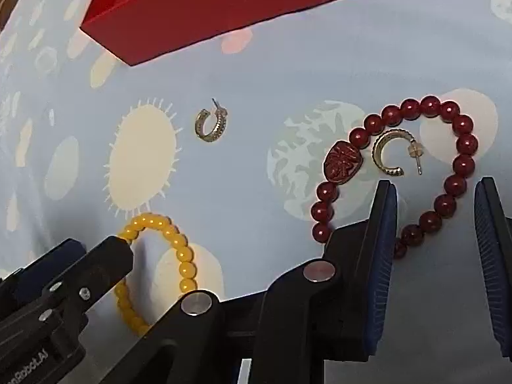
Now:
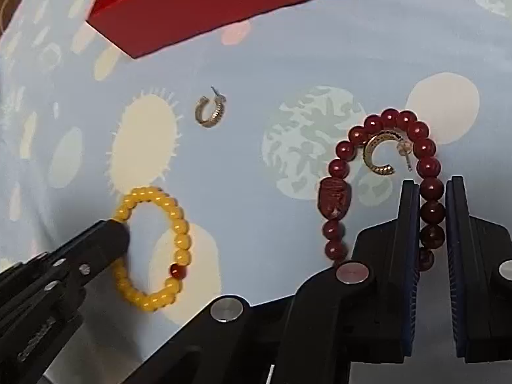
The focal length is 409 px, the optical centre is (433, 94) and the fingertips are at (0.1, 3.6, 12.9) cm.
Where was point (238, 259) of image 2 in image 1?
[243, 282]
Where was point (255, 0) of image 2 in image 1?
[258, 6]
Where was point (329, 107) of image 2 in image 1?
[338, 124]
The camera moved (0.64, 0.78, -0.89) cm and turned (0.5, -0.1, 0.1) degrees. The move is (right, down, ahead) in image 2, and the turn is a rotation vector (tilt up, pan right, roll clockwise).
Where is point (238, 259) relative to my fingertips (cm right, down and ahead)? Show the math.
Match in image 1: (243, 282)
Lens distortion: too large to triangulate
Estimated depth ≈ 14.6 cm
Right of the camera ≈ -8.1 cm
Down from the camera ≈ 6.9 cm
From the fingertips = (right, down, depth) − fingertips = (-8.1, 6.9, 14.6) − (0.1, 3.6, 12.9) = (-8.2, 3.3, 1.7) cm
Between the fingers? no
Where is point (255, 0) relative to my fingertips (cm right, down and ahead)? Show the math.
Match in image 1: (258, 6)
Lens distortion: too large to triangulate
Estimated depth ≈ 19.8 cm
Right of the camera ≈ -9.4 cm
Down from the camera ≈ -4.9 cm
From the fingertips = (right, down, depth) − fingertips = (-9.4, -4.9, 19.8) − (0.1, 3.6, 12.9) = (-9.5, -8.5, 6.9) cm
Between the fingers? no
